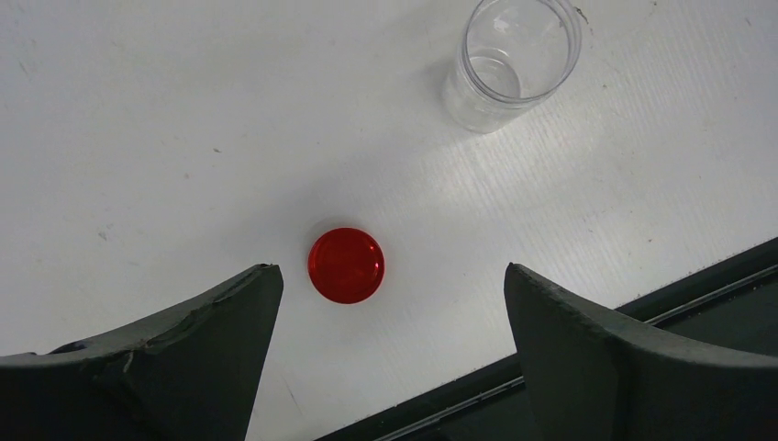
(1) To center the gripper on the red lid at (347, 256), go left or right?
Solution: left
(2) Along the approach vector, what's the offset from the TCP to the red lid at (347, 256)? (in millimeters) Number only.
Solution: 113
